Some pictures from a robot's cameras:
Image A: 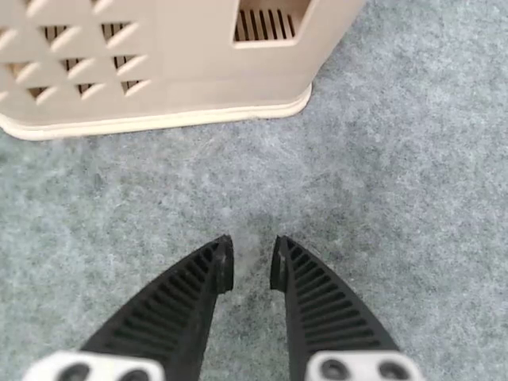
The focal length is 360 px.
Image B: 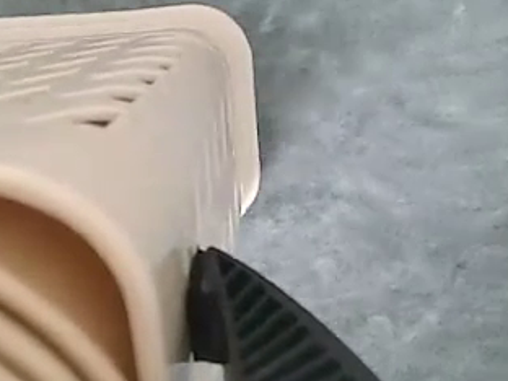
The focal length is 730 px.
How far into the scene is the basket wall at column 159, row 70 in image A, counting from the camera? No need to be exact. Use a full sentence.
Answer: The camera is separated from the basket wall at column 159, row 70 in image A by 0.12 meters.
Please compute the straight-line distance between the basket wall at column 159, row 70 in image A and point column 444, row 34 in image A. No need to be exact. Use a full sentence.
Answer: The distance separating the basket wall at column 159, row 70 in image A and point column 444, row 34 in image A is roughly 0.17 meters.
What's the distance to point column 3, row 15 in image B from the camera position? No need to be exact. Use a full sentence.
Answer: Relative to the camera, point column 3, row 15 in image B sits at a depth of 0.25 meters.
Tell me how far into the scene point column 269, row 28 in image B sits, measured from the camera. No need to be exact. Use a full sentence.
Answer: Relative to the camera, point column 269, row 28 in image B sits at a depth of 0.24 meters.
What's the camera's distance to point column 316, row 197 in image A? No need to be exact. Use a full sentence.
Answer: The distance between the camera and point column 316, row 197 in image A comes out to 0.17 meters.
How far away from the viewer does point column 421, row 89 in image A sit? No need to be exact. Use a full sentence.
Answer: From the look of it, point column 421, row 89 in image A is 0.19 meters from the camera.
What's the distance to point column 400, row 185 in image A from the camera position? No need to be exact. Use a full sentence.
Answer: The distance between the camera and point column 400, row 185 in image A comes out to 0.18 meters.
